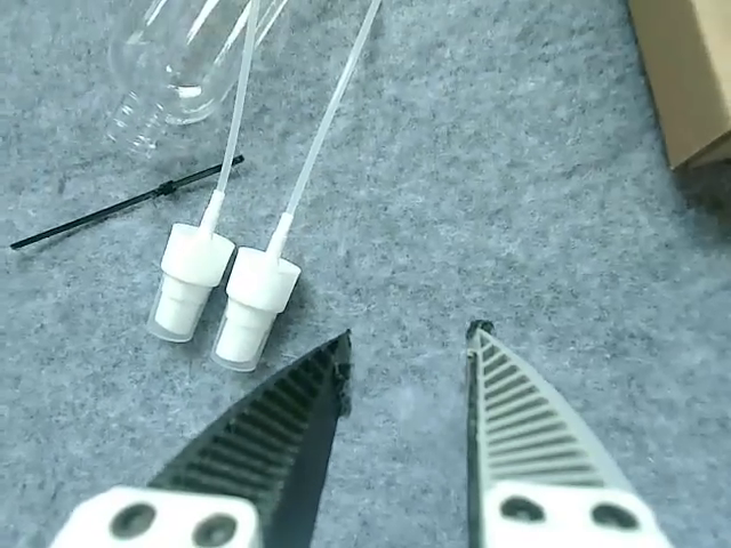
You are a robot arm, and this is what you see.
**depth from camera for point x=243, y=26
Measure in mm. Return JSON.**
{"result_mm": 202}

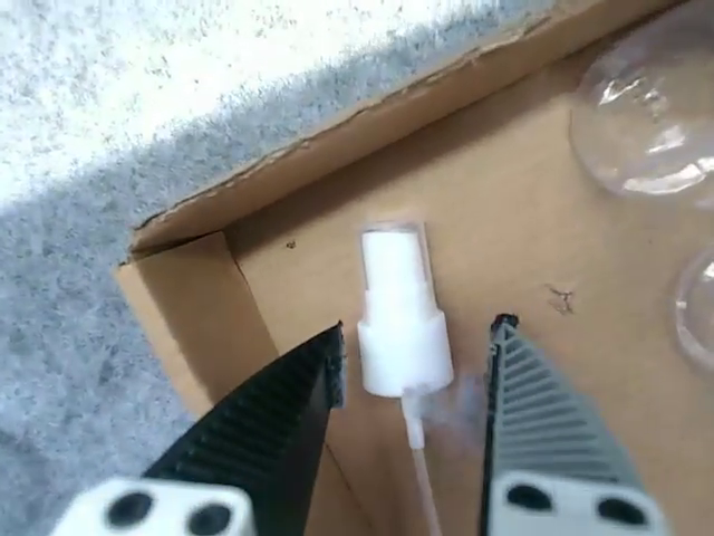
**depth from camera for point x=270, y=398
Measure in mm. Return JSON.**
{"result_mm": 103}

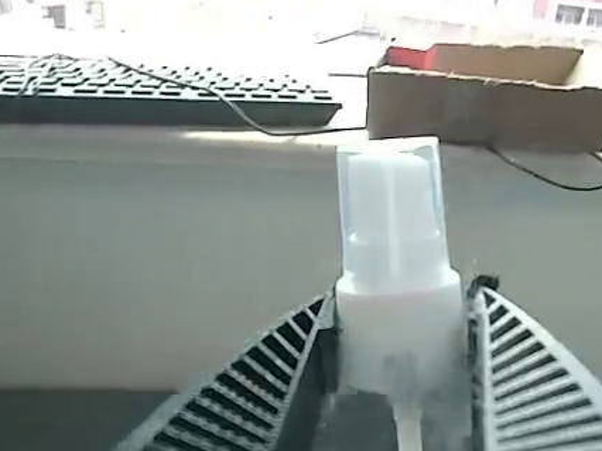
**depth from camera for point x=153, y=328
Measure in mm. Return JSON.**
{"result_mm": 591}

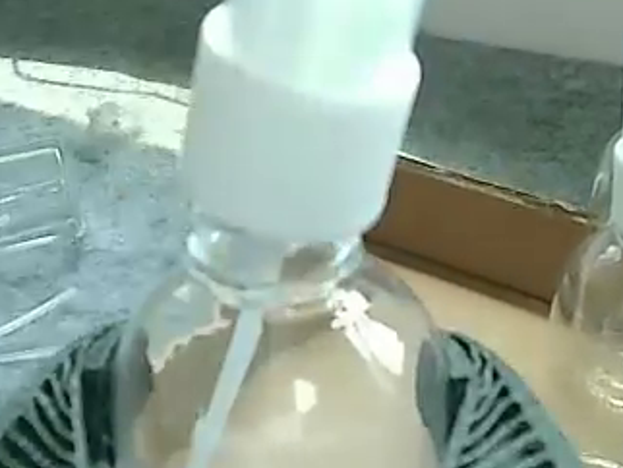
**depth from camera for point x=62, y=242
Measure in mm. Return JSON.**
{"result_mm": 355}

